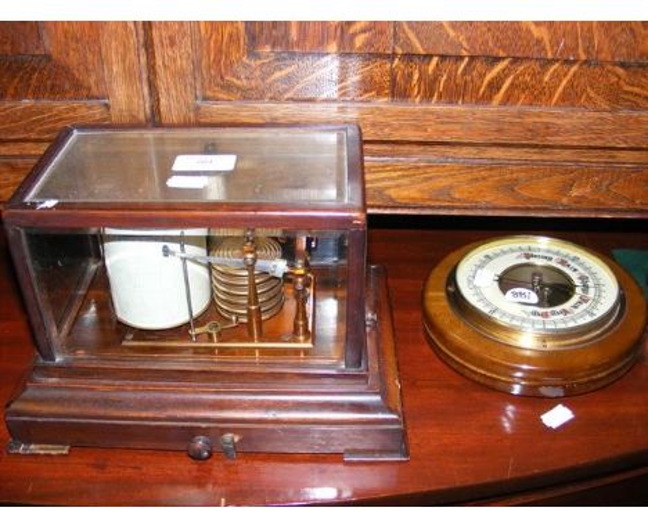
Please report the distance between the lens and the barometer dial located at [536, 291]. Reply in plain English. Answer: The estimated depth of the barometer dial located at [536, 291] from the camera is 102.4 cm.
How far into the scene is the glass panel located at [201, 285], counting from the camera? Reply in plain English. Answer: In camera coordinates, the glass panel located at [201, 285] has a depth of 97.7 cm.
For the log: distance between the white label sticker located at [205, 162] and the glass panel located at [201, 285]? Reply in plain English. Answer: The white label sticker located at [205, 162] and the glass panel located at [201, 285] sit about 11.3 cm from each other.
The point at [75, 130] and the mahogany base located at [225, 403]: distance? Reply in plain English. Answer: The distance from the point at [75, 130] to the mahogany base located at [225, 403] is 28.9 cm.
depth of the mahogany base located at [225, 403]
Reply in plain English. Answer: By my estimate, the mahogany base located at [225, 403] is 94.3 cm from the camera.
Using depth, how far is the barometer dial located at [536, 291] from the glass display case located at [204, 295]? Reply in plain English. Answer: The distance from the barometer dial located at [536, 291] to the glass display case located at [204, 295] is 31.3 cm.
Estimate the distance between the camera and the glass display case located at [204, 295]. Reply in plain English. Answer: The camera is separated from the glass display case located at [204, 295] by 98.4 cm.
